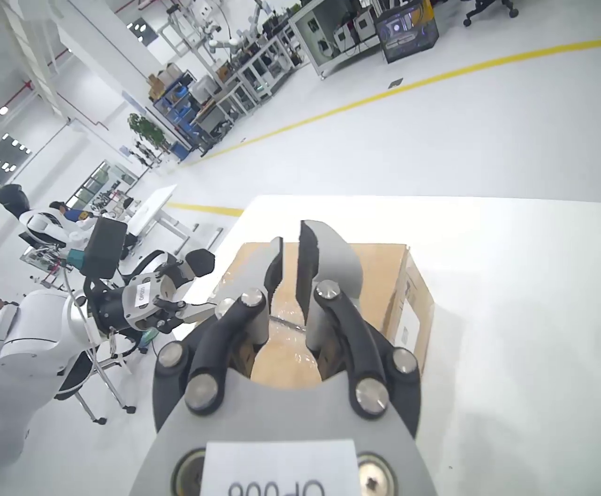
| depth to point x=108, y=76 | 14.9 ft |
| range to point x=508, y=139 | 3.4 ft |
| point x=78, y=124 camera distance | 17.8 ft |
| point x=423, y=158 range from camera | 4.3 ft |
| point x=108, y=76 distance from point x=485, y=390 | 23.2 ft |
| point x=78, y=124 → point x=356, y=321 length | 27.0 ft |
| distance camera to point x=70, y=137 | 17.9 ft |
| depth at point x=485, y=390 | 0.8 ft |
